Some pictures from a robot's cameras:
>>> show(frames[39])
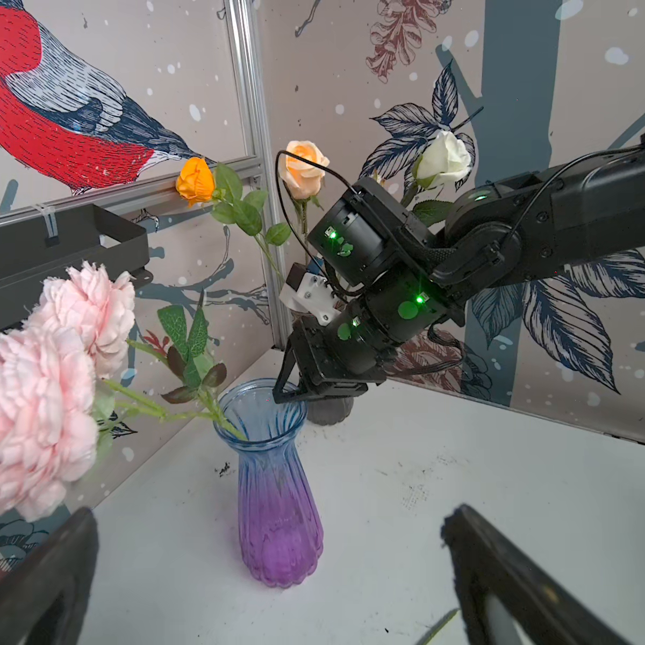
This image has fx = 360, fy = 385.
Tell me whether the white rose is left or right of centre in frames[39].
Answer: right
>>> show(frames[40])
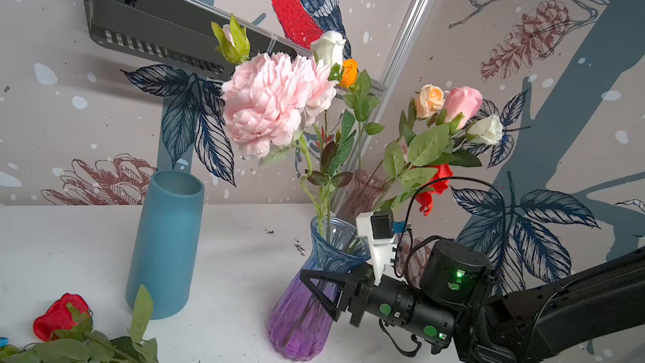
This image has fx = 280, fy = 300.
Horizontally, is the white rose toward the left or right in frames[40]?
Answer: right
